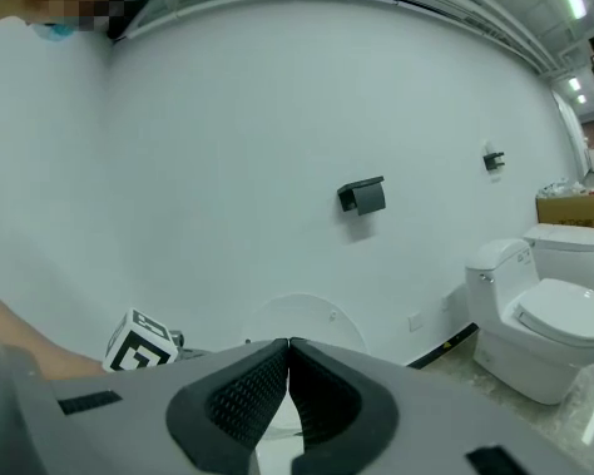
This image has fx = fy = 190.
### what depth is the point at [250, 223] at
about 749 mm

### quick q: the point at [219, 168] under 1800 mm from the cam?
yes

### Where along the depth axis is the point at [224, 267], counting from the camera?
about 748 mm

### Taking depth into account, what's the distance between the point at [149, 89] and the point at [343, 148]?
about 1028 mm

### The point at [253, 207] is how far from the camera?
about 747 mm

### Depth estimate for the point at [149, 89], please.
about 666 mm

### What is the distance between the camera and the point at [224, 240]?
about 743 mm

